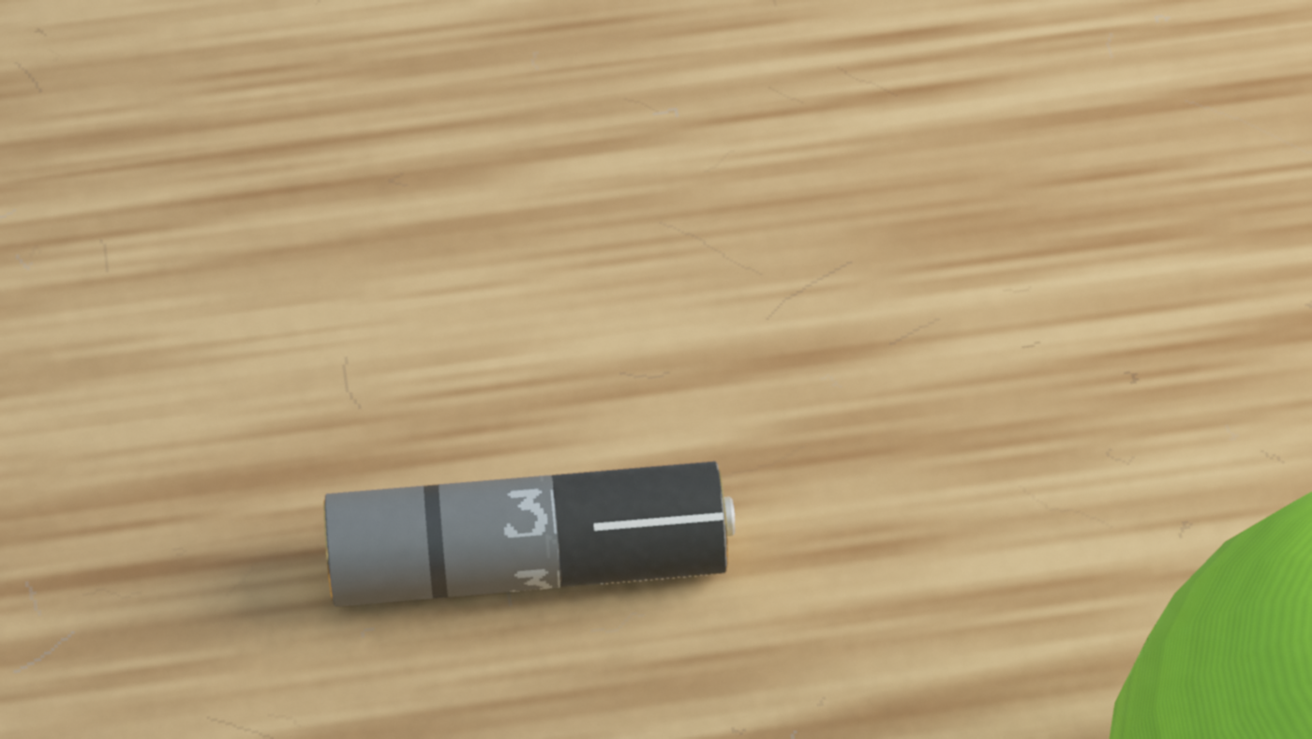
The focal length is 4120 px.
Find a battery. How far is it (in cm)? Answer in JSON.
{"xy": [527, 533], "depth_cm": 51.2}
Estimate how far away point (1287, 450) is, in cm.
53.5
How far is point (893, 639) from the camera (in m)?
0.517
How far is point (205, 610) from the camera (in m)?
0.522
